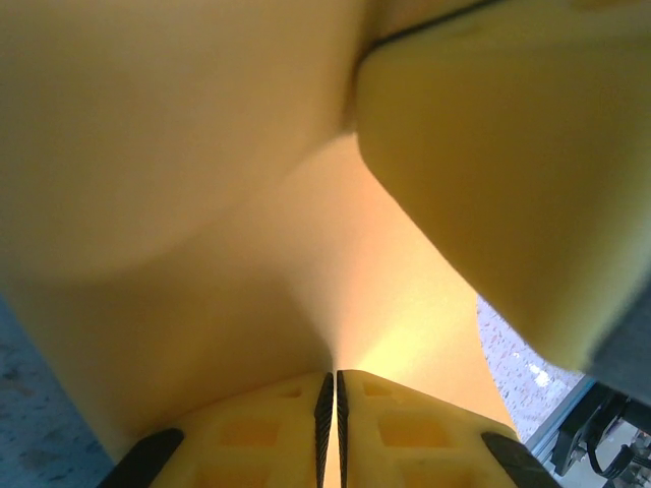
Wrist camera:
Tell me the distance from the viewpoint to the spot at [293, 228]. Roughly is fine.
around 0.07 meters

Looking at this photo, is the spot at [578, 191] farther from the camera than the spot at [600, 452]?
no

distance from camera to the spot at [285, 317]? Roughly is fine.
around 0.07 meters

